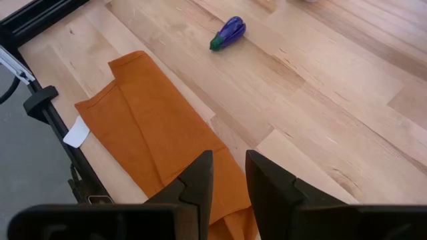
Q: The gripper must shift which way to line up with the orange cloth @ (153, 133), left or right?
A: left
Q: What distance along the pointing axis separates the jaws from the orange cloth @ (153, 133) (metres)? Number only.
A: 0.210
